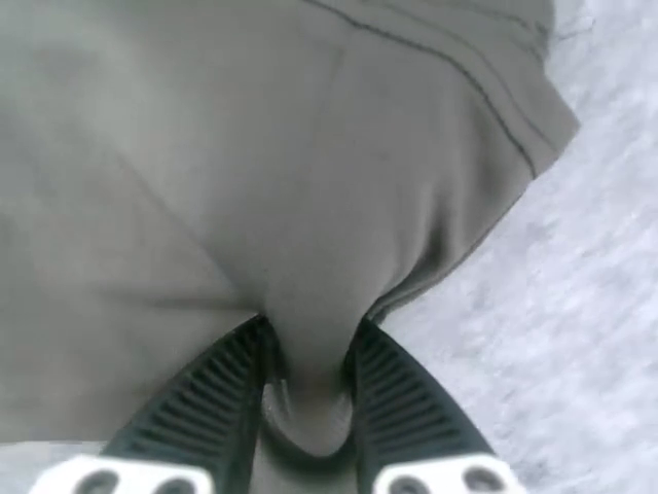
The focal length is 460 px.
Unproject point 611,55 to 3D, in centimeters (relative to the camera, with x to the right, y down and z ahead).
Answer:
(8.5, -6.0, 14.5)

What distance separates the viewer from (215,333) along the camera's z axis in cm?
14.5

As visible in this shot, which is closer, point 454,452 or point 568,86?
point 454,452

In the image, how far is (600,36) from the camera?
0.470ft

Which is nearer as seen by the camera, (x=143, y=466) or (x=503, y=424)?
(x=143, y=466)

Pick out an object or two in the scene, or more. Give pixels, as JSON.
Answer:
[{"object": "dark green cloth shirt", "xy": [257, 175]}]

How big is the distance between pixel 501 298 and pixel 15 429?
0.17 m

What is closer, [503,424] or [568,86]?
[568,86]

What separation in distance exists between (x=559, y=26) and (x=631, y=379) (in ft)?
0.42

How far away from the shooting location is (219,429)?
88 mm

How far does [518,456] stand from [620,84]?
139 millimetres

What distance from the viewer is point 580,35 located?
5.63 inches

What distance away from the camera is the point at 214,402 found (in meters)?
0.09

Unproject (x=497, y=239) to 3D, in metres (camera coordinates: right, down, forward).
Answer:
(0.055, -0.003, 0.159)

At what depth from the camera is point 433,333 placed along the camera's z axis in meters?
0.17

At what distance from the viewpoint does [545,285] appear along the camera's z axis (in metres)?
0.16

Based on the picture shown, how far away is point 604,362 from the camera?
17.3 cm

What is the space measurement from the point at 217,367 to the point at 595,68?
14.2 centimetres
